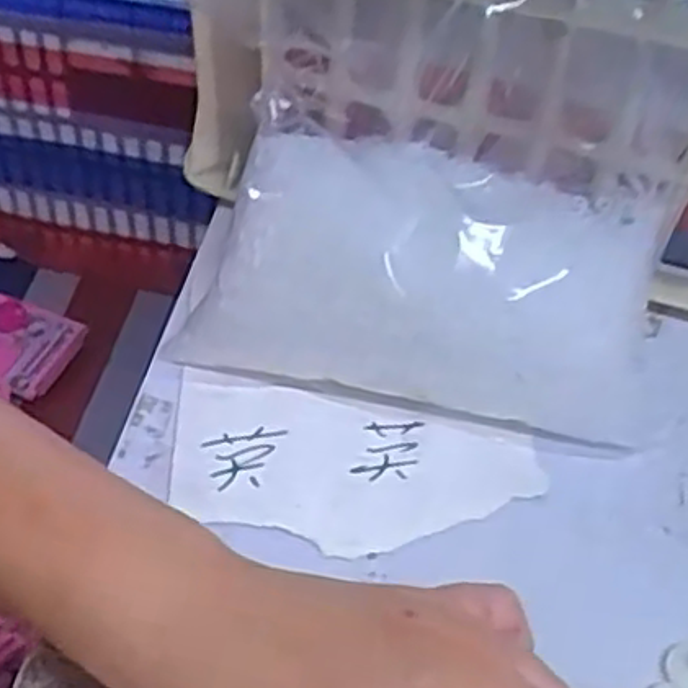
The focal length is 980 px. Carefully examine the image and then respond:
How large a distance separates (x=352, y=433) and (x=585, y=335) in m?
0.100

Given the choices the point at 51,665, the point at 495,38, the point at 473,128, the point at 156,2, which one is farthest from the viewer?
the point at 156,2

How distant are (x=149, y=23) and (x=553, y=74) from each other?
0.760m

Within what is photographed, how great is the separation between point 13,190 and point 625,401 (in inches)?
42.21

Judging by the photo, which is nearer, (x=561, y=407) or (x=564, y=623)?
(x=564, y=623)

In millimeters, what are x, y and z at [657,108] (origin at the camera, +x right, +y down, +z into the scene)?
(119, -89, 393)

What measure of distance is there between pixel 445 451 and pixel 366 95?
156mm

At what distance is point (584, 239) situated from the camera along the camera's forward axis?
37.4cm

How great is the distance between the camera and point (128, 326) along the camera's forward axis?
4.444ft

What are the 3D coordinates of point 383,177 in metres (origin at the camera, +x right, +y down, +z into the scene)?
(0.015, -0.064, 0.389)

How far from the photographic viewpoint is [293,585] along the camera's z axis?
286mm

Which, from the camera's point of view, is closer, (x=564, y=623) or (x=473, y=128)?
(x=564, y=623)

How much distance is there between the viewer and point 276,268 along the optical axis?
380 millimetres

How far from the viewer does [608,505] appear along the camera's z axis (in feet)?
1.286

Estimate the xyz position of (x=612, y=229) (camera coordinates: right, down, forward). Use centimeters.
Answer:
(10.3, -4.3, 39.2)

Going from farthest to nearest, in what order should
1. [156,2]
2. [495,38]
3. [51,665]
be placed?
[156,2] → [495,38] → [51,665]

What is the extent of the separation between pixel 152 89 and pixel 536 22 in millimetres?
813

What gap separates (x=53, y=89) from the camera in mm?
1130

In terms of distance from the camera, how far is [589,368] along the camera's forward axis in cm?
37.7

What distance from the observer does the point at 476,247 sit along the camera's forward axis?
36.6cm

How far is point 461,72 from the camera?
406 mm

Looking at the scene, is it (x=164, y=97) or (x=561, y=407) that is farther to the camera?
(x=164, y=97)

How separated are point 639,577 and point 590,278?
11.3 cm
